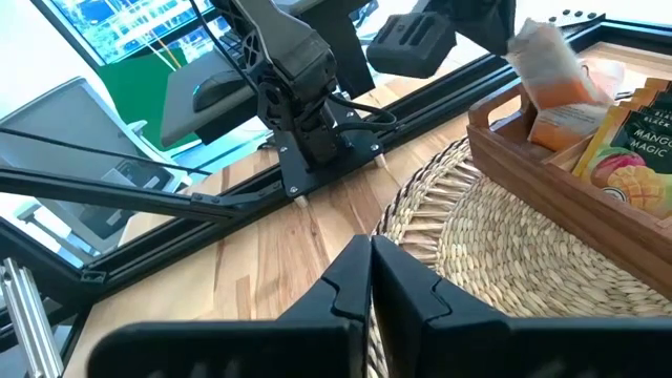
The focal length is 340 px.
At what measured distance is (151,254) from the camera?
16.91 inches

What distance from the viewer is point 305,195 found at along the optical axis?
1.315 feet

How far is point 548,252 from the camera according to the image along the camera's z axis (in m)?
0.243

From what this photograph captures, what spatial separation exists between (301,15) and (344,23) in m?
0.087

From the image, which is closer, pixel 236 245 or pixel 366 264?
pixel 366 264

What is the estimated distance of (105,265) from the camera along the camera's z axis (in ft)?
1.459

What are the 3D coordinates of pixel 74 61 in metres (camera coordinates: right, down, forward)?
(-2.113, -1.003, 2.646)

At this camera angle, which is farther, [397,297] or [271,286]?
[271,286]

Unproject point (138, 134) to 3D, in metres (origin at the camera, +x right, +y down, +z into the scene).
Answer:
(-1.014, -0.268, 1.672)

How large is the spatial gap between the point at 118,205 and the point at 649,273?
455 millimetres

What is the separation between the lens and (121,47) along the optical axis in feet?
8.844

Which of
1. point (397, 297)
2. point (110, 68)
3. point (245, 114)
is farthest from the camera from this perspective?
point (110, 68)

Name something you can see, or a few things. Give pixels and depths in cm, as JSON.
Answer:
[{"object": "green label", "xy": [630, 133], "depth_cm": 21.8}]

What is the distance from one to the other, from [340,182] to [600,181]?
254mm

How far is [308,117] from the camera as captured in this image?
0.374 metres

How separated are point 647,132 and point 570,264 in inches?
3.75

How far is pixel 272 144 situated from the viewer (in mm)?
547

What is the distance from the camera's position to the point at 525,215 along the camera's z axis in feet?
0.891
